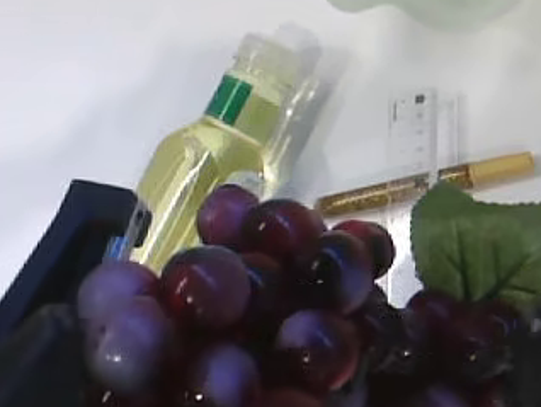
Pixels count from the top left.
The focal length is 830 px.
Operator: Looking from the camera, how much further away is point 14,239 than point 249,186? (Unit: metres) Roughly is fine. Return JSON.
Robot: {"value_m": 0.13}
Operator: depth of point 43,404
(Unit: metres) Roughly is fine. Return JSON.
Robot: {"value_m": 0.10}
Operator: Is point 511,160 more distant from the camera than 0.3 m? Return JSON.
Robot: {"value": true}
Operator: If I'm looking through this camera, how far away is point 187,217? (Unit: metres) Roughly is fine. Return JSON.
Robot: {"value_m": 0.51}
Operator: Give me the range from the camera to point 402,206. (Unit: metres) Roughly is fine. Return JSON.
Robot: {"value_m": 0.48}
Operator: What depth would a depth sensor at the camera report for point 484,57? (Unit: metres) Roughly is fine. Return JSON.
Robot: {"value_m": 0.48}
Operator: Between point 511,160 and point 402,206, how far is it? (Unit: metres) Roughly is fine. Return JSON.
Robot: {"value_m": 0.07}
